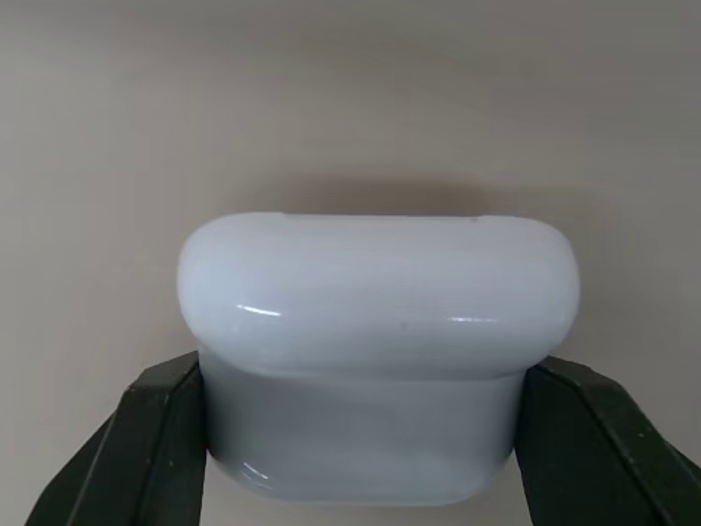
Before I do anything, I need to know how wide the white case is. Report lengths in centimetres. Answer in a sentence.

From the image, the width of the white case is estimated at 4.7 centimetres.

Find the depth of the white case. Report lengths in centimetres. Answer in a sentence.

The camera is separated from the white case by 7.4 centimetres.

